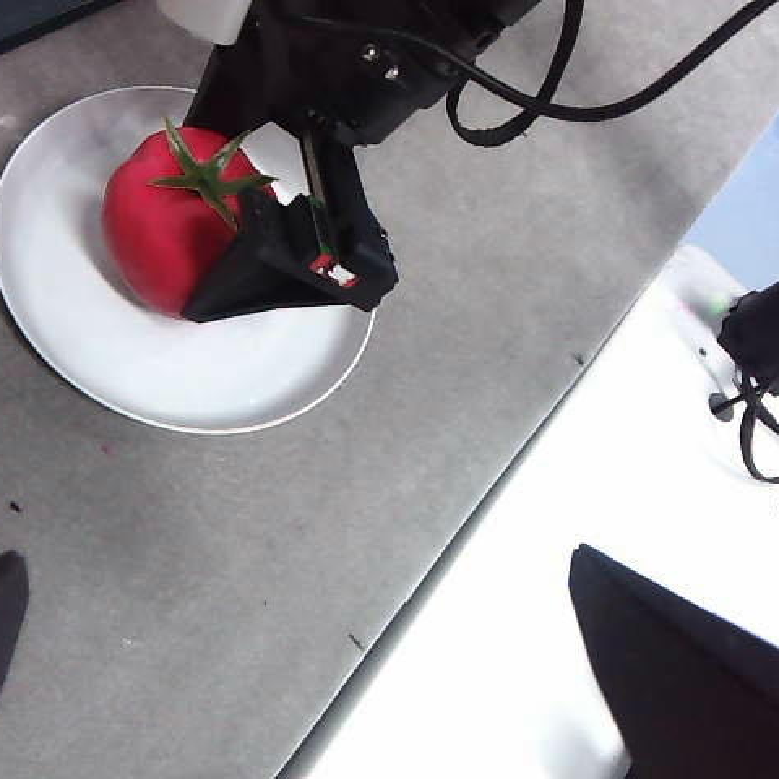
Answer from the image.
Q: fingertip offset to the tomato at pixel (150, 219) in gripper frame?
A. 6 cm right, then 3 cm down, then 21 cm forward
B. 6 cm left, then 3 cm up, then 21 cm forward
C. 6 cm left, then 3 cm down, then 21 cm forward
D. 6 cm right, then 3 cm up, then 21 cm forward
B
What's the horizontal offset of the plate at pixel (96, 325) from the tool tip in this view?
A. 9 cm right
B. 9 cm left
B
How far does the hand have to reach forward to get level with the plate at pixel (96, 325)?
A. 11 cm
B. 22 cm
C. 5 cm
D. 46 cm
B
